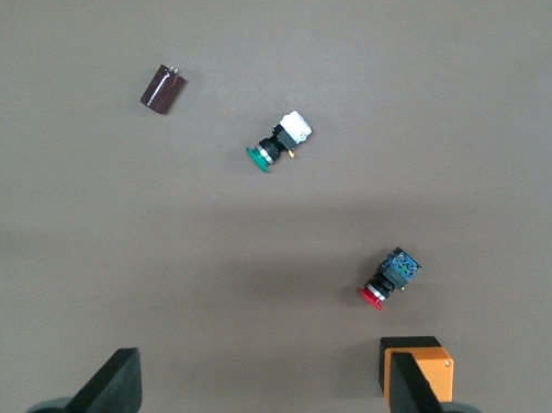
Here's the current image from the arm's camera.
Question: What's the z-distance of the red button located at <389, 277> from the camera?
Answer: 52.3 centimetres

Question: What's the z-distance of the orange box located at <437, 376> from the camera?
Answer: 50.3 centimetres

Question: What's the z-distance of pixel <348, 53> from the camera?
Answer: 50.8 centimetres

Question: What's the z-distance of the dark cylinder located at <164, 90> from the camera?
Answer: 50.0 centimetres

